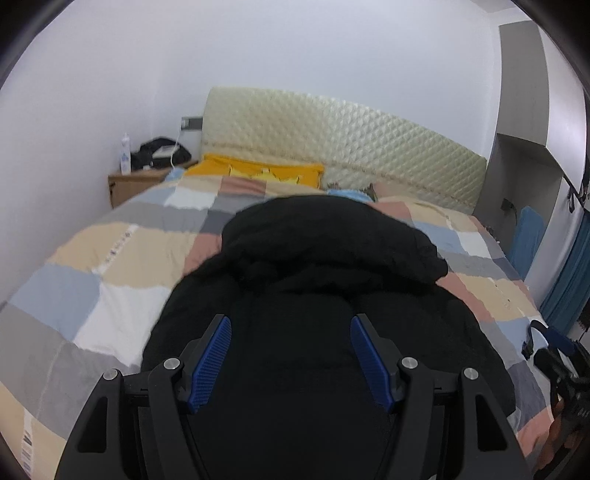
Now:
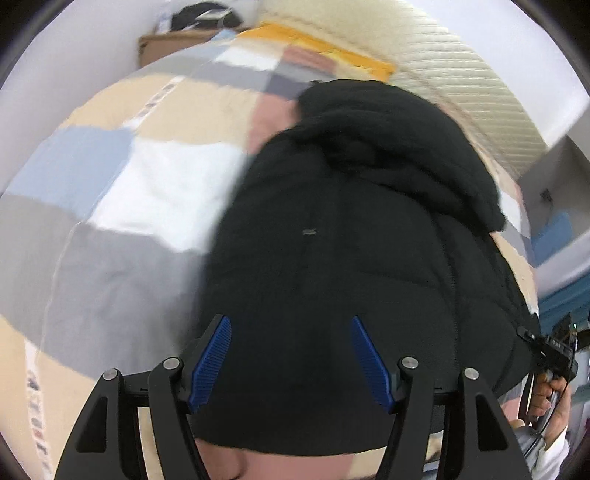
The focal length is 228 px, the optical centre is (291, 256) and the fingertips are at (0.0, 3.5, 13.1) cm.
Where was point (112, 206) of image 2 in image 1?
[88, 333]
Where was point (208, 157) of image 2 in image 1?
[151, 298]
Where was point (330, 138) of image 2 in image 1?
[235, 265]
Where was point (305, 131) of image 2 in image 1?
[207, 267]
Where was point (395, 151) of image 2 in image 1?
[289, 258]
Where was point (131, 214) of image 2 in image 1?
[100, 340]
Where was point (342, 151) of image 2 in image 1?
[244, 274]
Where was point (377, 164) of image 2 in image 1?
[280, 274]
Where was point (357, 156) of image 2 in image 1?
[261, 274]
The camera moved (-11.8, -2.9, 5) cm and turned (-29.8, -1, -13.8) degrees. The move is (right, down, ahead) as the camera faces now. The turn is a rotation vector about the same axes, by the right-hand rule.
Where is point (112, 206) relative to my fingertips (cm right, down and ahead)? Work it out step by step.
In image 1: (88, 333)
Lens distortion: too large to triangulate
Estimated depth ≈ 20.7 cm
Right of the camera ≈ -21.7 cm
Down from the camera ≈ -6.1 cm
From the fingertips = (right, down, depth) - fingertips = (-21.7, -6.1, 20.7) - (0.0, 3.5, 13.1) = (-21.7, -9.6, 7.6) cm
Between the fingers? no
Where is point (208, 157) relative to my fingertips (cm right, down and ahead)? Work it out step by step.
In image 1: (151, 298)
Lens distortion: too large to triangulate
Estimated depth ≈ 27.6 cm
Right of the camera ≈ -11.4 cm
Down from the camera ≈ -13.5 cm
From the fingertips = (right, down, depth) - fingertips = (-11.4, -13.5, 27.6) - (0.0, 3.5, 13.1) = (-11.4, -17.0, 14.5) cm
Between the fingers? no
